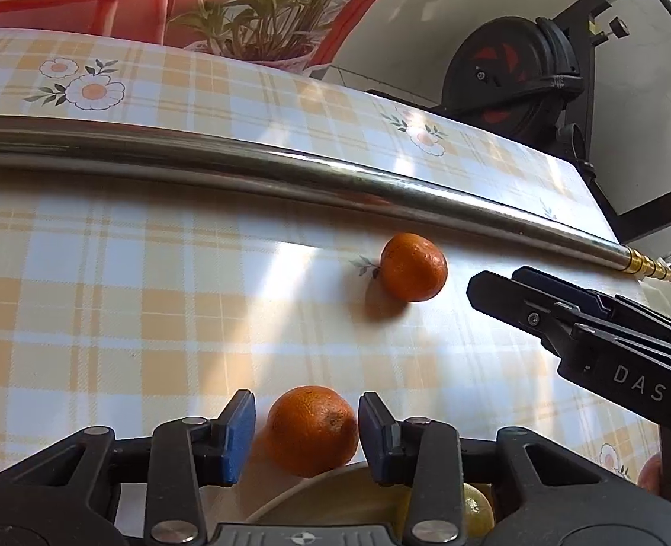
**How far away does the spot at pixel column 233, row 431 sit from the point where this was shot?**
Somewhere near 10.3 cm.

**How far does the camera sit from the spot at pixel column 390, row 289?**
Looks like 24.4 cm.

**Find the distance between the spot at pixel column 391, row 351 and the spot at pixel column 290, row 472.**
9.2 cm

